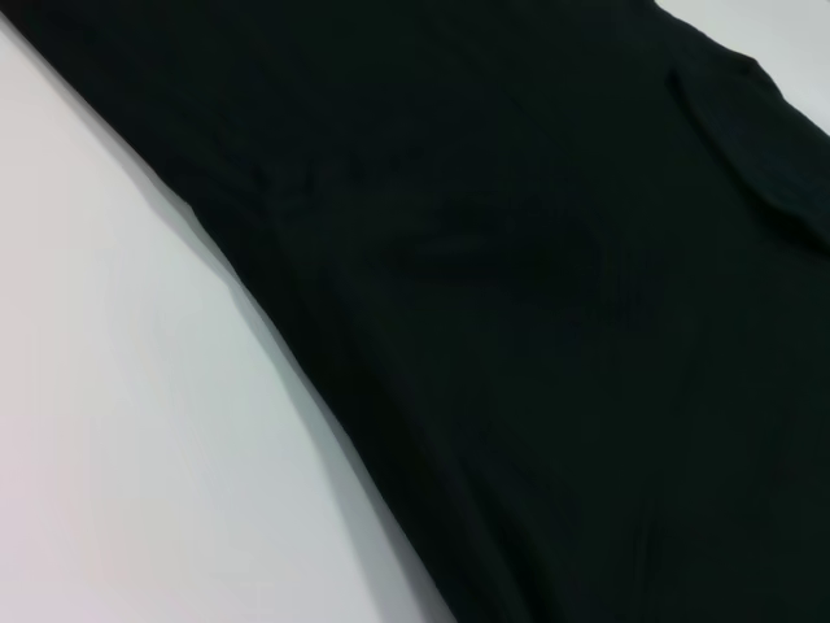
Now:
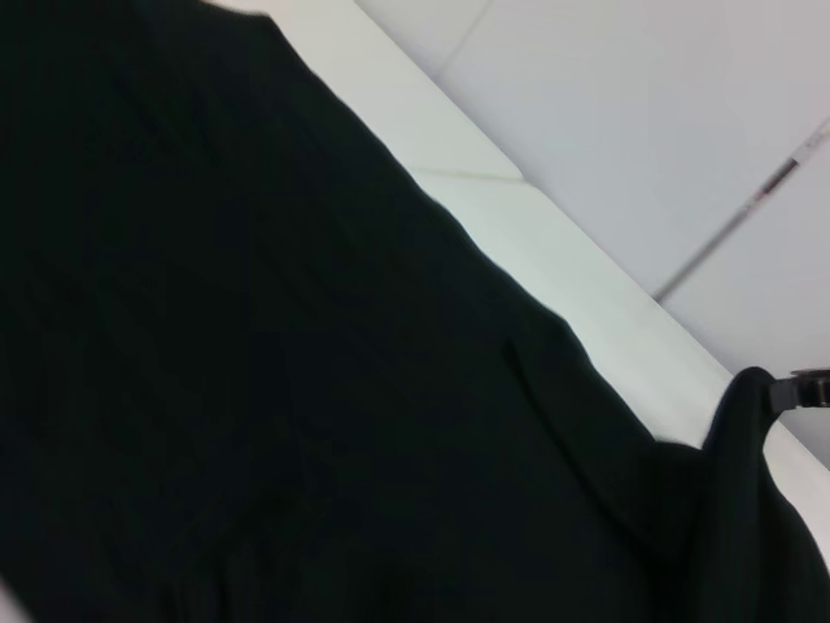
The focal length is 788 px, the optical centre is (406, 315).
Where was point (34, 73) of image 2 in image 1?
out of view
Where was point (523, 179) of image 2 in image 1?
out of view
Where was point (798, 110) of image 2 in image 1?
out of view
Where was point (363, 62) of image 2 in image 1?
out of view
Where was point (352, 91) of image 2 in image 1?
out of view
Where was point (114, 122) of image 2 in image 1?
out of view
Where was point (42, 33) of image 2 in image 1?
out of view
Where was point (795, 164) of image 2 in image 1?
out of view
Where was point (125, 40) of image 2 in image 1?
out of view
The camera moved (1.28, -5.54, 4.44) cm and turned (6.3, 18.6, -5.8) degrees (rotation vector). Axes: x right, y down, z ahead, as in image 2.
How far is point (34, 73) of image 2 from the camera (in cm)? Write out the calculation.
Same point in image 1: out of view, so can't triangulate
Estimated depth ≈ 43.1 cm
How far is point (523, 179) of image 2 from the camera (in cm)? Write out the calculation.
Same point in image 1: out of view, so can't triangulate
Estimated depth ≈ 91.5 cm
